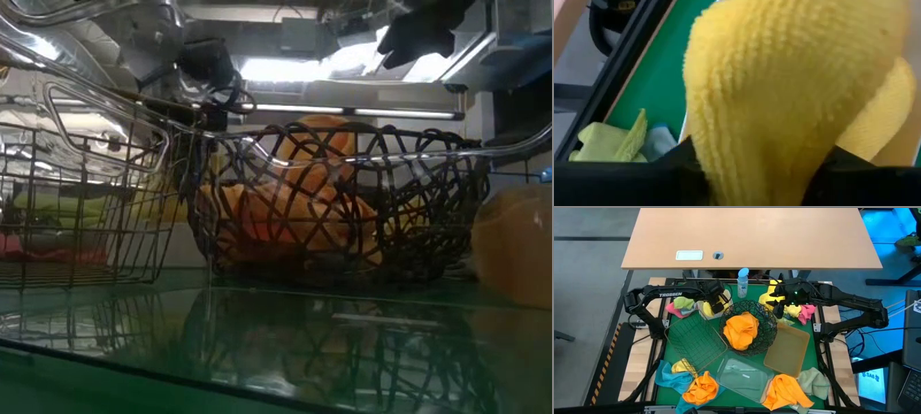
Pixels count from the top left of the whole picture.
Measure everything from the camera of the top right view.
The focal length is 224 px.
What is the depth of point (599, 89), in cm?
25.1
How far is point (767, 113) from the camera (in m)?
0.071
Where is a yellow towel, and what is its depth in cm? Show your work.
Pixel: (793, 75)
Opposite edges: (685, 81), (884, 81)
Size in pixels = 884 - 685 = 199 px
Physical size ≈ 6.7 cm
Distance from the camera = focal length × physical size / size in pixels = 224 × 6.7 / 199 = 7.5 cm
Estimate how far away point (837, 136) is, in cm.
7.6
